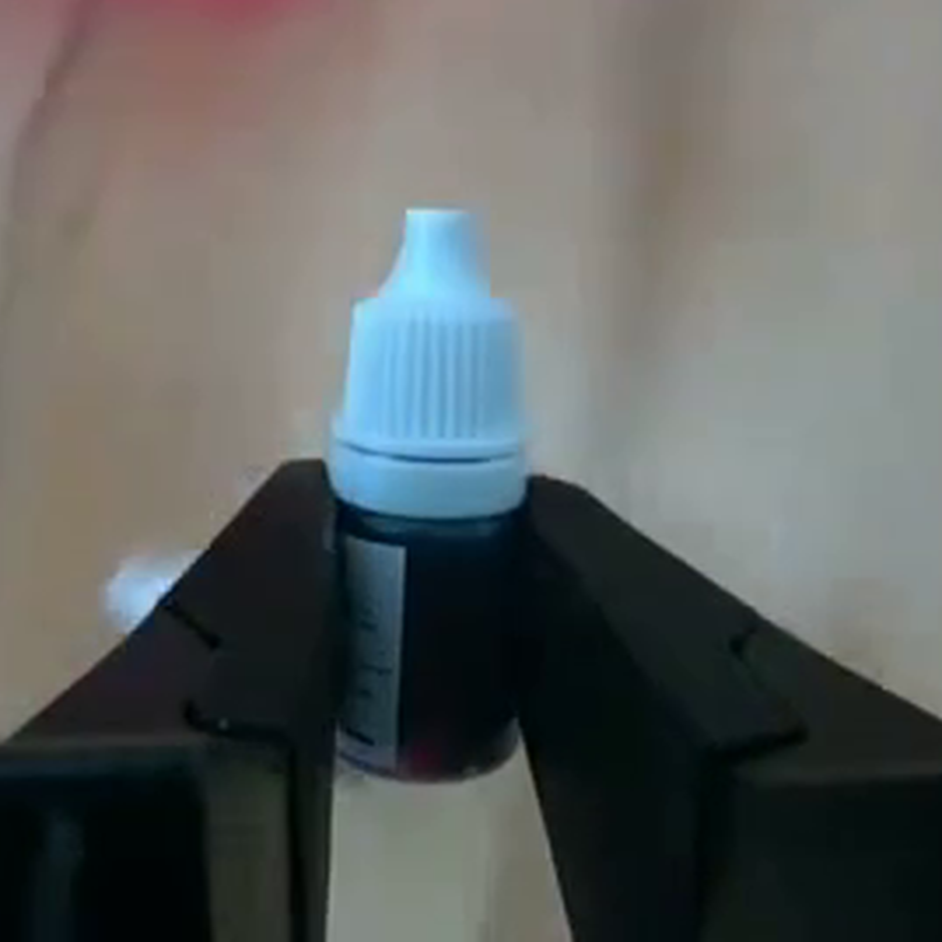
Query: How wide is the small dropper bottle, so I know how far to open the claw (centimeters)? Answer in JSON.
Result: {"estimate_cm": 1.6}
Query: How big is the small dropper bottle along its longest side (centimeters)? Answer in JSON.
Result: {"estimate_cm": 4.8}
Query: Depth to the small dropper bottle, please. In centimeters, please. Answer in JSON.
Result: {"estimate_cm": 9.2}
